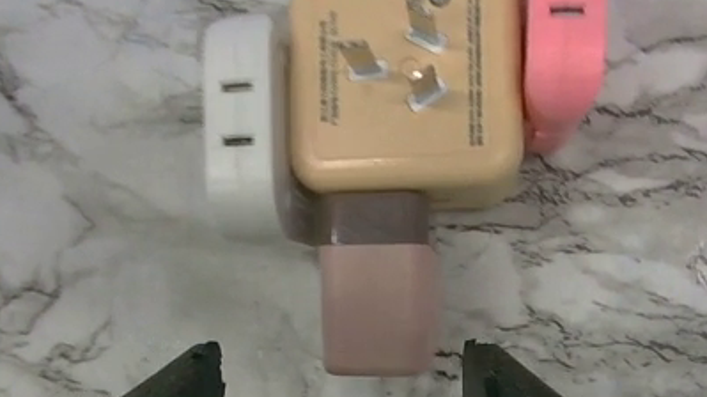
**If this photo were rotated 90 degrees clockwise, would the pink adapter at <567, 0> be above or below the mauve block at <376, 295>?**
below

**After img = np.flipud(img), which side of the pink adapter at <567, 0> is the tan cube plug on, left or right?**
left

**Which side edge of the image does the mauve block at <376, 295> manage to be nearer to than the white adapter at <240, 107>, left or right?**
right

**Sliding the white adapter at <240, 107> away from the tan cube plug? Push it left or right, as the camera sees it?**
left

